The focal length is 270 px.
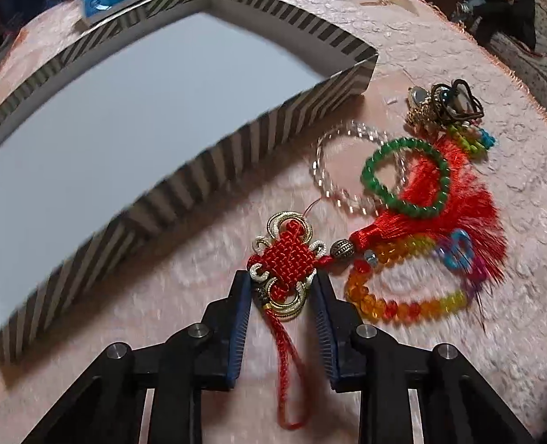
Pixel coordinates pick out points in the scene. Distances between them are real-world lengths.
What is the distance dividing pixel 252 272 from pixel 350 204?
6.5 cm

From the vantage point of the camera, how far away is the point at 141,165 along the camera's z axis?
0.153 metres

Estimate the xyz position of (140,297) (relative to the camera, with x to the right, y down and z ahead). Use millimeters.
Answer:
(-69, 39, 126)

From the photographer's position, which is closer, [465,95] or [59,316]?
[59,316]

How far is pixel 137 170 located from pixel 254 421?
0.506ft

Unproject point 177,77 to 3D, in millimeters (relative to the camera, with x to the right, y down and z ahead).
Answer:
(-77, -114, 185)

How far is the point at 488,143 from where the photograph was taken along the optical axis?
0.503 ft

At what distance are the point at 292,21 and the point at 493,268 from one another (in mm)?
238

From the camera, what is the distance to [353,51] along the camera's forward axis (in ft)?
0.522

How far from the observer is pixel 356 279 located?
13.0 centimetres

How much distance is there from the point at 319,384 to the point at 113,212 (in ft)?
0.477

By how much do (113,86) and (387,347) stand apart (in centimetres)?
25.7

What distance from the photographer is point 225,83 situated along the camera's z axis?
0.592 feet

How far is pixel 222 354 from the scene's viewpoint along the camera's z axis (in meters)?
0.073

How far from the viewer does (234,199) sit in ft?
0.482

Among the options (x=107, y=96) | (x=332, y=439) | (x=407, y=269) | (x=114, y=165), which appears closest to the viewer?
(x=332, y=439)

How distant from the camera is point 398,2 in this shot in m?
0.267

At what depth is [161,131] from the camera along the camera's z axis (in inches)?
6.42

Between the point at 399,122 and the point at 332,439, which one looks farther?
the point at 399,122

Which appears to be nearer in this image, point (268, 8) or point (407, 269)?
point (407, 269)

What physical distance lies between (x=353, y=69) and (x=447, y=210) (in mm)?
103

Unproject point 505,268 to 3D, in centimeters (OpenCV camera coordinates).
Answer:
(15.3, 3.2, 13.1)

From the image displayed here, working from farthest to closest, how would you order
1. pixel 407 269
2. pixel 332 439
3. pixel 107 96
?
pixel 107 96
pixel 407 269
pixel 332 439
